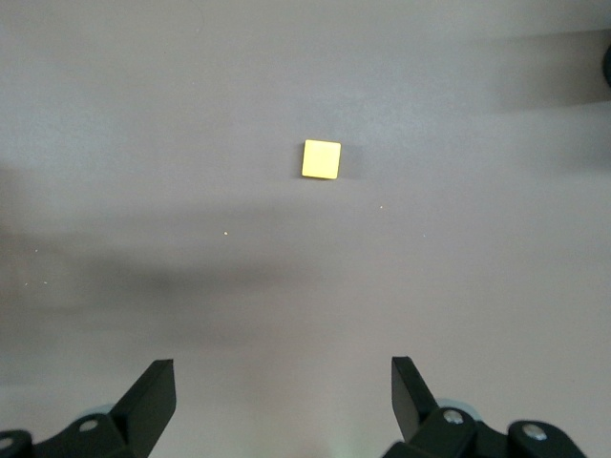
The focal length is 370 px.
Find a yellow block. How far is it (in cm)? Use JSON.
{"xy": [321, 155], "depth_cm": 51.7}
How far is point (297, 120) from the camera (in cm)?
55.0
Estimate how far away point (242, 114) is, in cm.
55.1
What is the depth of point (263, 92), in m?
0.54
